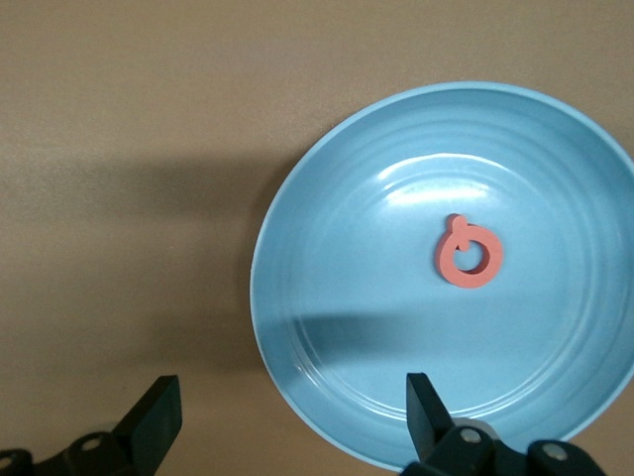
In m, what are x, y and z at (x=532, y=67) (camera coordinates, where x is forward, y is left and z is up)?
(0.188, -0.106, 0.085)

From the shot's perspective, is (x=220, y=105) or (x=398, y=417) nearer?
(x=220, y=105)

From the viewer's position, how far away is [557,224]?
19.6cm

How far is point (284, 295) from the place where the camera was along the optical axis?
197 millimetres

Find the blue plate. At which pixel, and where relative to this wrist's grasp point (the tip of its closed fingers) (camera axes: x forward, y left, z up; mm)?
[376, 328], offset (45, -42, 11)

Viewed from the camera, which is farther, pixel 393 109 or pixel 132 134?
pixel 132 134

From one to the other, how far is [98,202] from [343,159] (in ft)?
0.43

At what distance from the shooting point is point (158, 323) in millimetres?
213

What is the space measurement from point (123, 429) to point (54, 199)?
0.466 feet

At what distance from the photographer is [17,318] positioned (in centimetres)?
21.3

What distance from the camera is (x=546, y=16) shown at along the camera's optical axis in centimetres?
18.4

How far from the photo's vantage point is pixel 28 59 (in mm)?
188

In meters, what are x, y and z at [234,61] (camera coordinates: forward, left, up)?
(0.188, 0.042, 0.088)

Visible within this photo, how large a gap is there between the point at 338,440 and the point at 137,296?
0.13 meters

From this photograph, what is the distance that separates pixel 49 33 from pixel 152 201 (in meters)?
0.09

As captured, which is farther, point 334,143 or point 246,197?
point 246,197

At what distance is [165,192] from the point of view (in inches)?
7.87

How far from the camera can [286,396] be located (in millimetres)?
193
